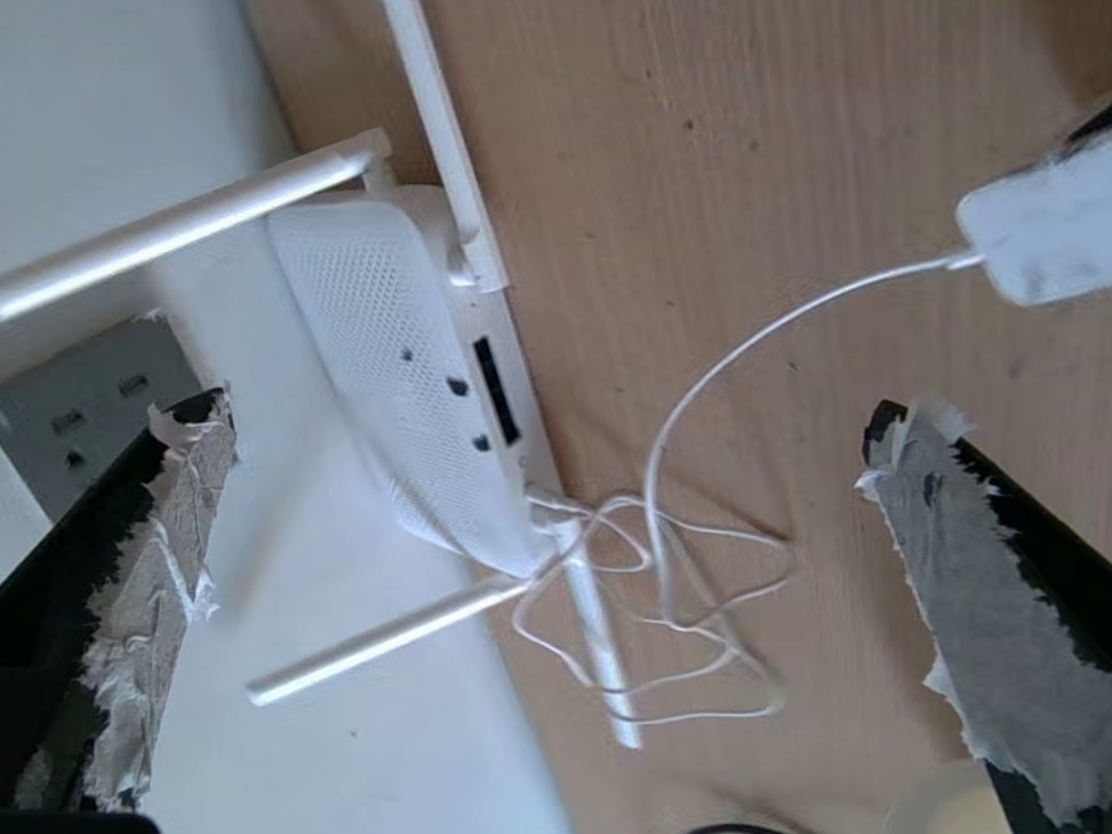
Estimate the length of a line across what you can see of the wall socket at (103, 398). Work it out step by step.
Physical size ≈ 8.6 cm
Endpoints: (11, 460), (179, 348)
Size in the image = √((179 - 11)² + (460 - 348)²) = 202 px
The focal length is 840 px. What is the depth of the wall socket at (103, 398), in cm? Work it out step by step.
Depth = focal length × physical size / size in the image = 840 × 8.6 / 202 = 35.8 cm
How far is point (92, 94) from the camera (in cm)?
34.9
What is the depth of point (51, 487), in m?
0.369
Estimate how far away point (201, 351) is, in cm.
40.2
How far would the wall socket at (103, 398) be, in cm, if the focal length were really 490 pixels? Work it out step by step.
Depth = focal length × physical size / size in the image = 490 × 8.6 / 202 = 20.9 cm
